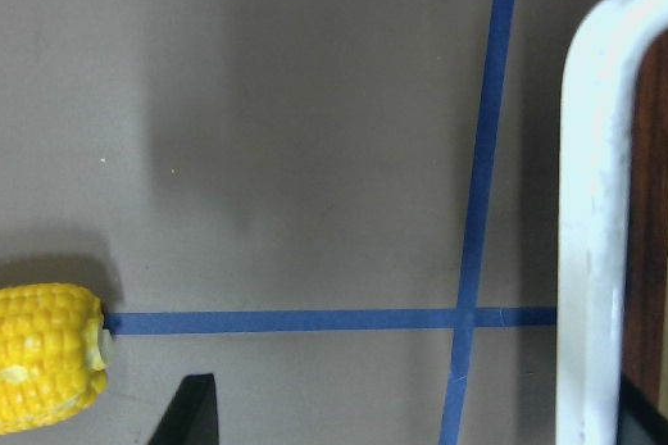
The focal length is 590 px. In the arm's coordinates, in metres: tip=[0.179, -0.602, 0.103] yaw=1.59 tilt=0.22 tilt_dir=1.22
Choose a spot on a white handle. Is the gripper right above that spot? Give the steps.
White handle: at (595, 232)
Spot straight below the gripper: (329, 258)
Gap right in the picture: about 0.033 m
Gap up in the picture: about 0.050 m
Picture right, in the arm's axes = (cos(yaw), sin(yaw)) = (cos(1.59), sin(1.59)) = (-0.019, 1.000)
Picture up, in the arm's axes = (-sin(yaw), cos(yaw)) = (-1.000, -0.019)
Move = gap right * picture right + gap up * picture up = 0.033 * (-0.019, 1.000) + 0.050 * (-1.000, -0.019) = (-0.051, 0.032) m
Goal = tip + move = (0.179, -0.602) + (-0.051, 0.032) = (0.128, -0.570) m
Distance to move = sqrt((-0.051)^2 + 0.032^2) = 0.060 m
Lined up (within 0.02 m)? 0.060 >= 0.02, so no
